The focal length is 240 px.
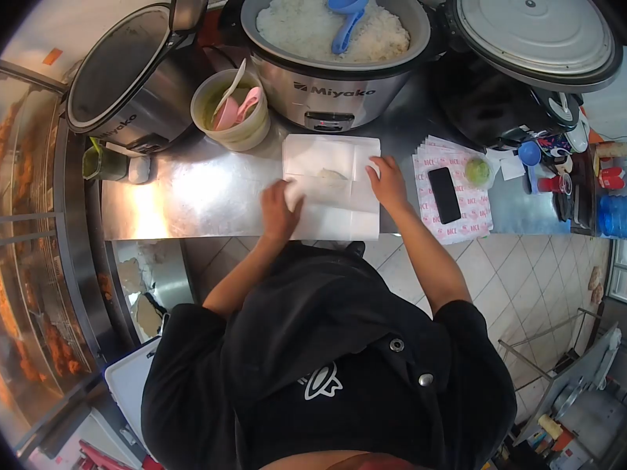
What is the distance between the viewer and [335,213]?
62.3 cm

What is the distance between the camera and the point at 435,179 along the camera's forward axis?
0.64 m

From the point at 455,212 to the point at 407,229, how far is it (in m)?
0.28

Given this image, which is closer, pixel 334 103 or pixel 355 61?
pixel 355 61

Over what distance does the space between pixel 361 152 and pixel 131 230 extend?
771mm

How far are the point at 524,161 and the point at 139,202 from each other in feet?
4.53

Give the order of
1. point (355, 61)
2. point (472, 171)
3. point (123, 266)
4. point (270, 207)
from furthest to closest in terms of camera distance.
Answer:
point (123, 266) > point (472, 171) > point (270, 207) > point (355, 61)

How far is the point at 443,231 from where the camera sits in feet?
2.13

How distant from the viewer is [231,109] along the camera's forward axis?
491 mm

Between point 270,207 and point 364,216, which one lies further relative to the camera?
point 364,216

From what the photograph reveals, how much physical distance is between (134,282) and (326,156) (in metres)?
1.63

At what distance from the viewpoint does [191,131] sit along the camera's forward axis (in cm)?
62.0

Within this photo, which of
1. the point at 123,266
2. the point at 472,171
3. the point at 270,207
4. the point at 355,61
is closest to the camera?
the point at 355,61

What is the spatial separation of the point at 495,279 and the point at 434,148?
5.154ft

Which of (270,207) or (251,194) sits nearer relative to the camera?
(270,207)

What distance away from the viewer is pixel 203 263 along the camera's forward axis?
148.0 cm

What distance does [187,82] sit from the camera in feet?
1.46

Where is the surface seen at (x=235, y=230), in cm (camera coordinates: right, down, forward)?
(-21.9, -1.3, 65.1)

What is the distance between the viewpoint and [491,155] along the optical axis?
0.63 meters

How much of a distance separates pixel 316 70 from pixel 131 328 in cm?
102.4

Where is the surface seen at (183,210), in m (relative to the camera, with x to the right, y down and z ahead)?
(-0.389, -0.077, 0.643)

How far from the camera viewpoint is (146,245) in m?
1.29

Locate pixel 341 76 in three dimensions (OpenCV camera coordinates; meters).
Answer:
(0.044, -0.259, 0.330)
